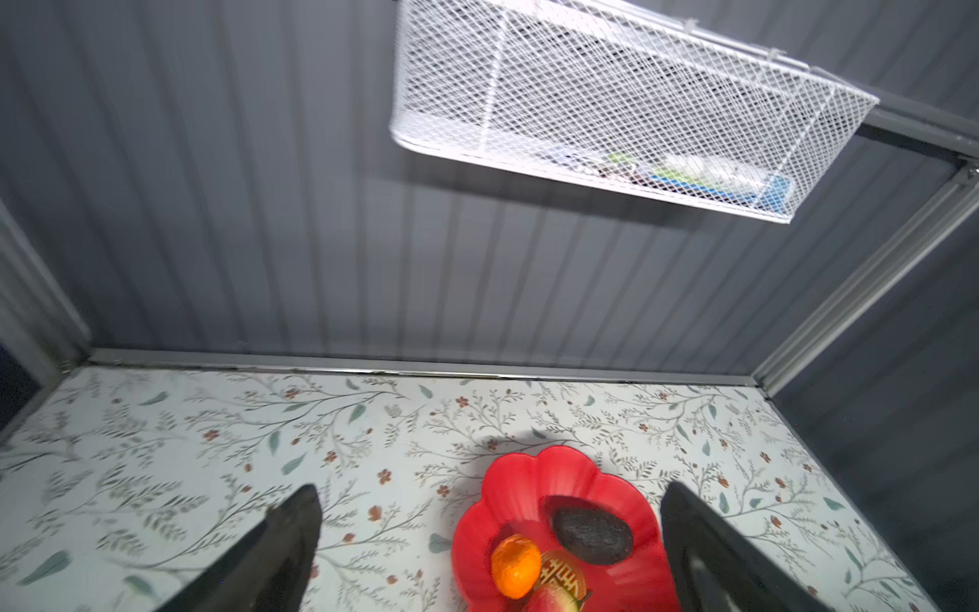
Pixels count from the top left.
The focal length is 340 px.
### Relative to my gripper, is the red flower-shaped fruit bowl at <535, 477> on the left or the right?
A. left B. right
B

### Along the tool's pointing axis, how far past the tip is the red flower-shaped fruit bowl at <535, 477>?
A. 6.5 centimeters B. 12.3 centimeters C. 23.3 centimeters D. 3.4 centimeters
C

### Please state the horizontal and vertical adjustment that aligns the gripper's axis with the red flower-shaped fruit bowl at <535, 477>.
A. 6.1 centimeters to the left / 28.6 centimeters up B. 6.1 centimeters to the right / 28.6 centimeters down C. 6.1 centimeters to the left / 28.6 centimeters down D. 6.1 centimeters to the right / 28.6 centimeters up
B

